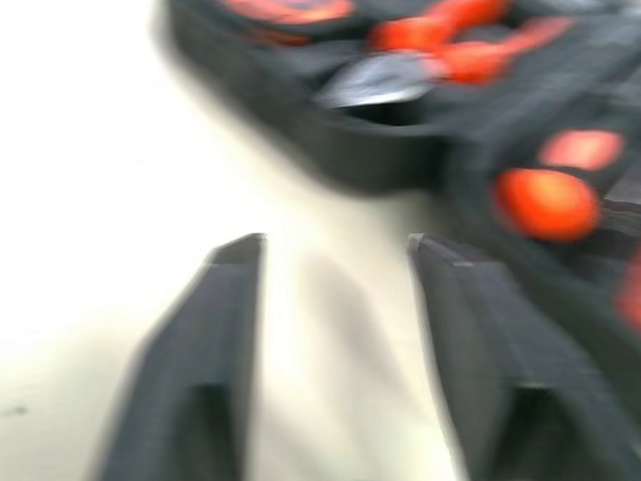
the spot at <532, 57> observed depth: 191 mm.
depth at the spot at <493, 105>: 162 mm.
the spot at <22, 287> depth (from camera): 117 mm.
direct distance the spot at <386, 34>–the spot at <533, 119>: 67 mm.
